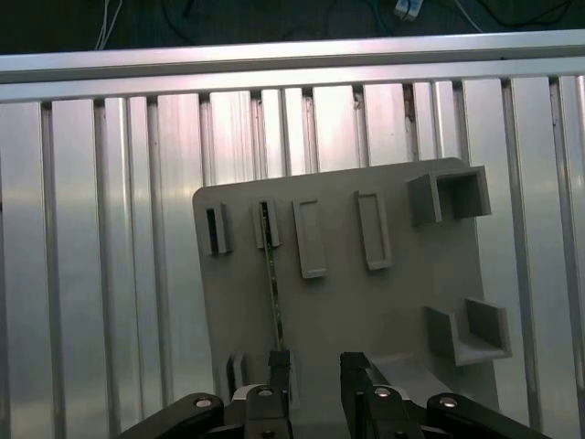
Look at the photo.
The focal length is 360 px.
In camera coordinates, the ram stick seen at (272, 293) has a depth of 260 millimeters.
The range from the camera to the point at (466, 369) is 267 millimeters.
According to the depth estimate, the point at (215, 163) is 275 millimeters from the camera.
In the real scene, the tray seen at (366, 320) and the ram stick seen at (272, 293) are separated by 72 millimeters, point to point.
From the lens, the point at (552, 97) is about 288 millimeters away.
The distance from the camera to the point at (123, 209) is 272 millimeters.
